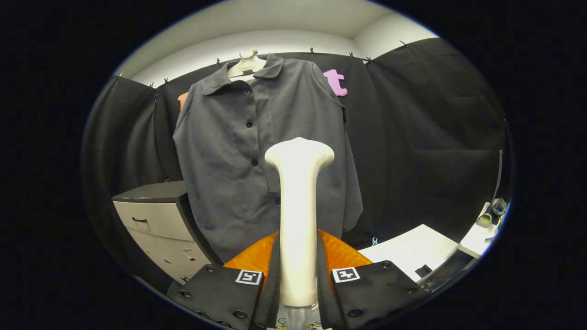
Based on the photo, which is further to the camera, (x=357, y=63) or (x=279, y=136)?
(x=357, y=63)

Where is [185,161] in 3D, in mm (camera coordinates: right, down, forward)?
(-285, -15, 296)

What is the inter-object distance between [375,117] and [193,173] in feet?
3.729

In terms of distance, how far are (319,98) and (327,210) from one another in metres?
0.311

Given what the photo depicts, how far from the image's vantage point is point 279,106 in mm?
326

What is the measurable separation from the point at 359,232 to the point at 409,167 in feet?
2.354

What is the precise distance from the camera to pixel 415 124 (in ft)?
2.360

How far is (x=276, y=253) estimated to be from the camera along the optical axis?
0.094m

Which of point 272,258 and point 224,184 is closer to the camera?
point 272,258

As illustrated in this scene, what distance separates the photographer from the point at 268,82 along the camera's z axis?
12.54 inches

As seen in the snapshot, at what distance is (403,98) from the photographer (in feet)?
2.386

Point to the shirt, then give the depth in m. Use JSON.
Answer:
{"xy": [229, 160], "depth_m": 0.320}

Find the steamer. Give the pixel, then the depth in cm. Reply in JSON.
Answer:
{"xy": [299, 215], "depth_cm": 12.1}

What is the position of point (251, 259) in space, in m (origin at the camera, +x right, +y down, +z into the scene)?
(-0.034, 0.077, 0.082)

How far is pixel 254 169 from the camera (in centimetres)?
32.4

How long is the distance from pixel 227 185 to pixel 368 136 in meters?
0.971

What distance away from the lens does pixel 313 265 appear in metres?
0.084

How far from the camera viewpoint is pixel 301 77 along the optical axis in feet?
1.076

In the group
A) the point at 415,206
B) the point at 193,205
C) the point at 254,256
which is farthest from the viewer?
the point at 415,206
